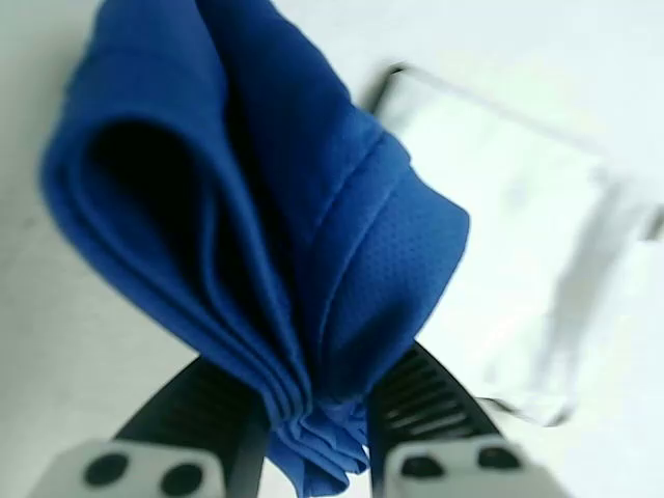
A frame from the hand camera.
The folded white shirt @ (508, 239) has a depth from the camera of 25.7 cm.
The folded white shirt @ (508, 239) and the spot at pixel (481, 459) sit about 19.8 cm from each other.
Relative to the camera, the spot at pixel (481, 459) sits at a depth of 7.6 cm.
Behind the spot at pixel (1, 89), at a greater camera distance, sits the spot at pixel (628, 153), by 6.7 cm.
The range from the camera to the spot at pixel (649, 187) is 30.8 cm.
Straight-line distance, the spot at pixel (116, 408) to the spot at pixel (649, 187): 35.2 cm.
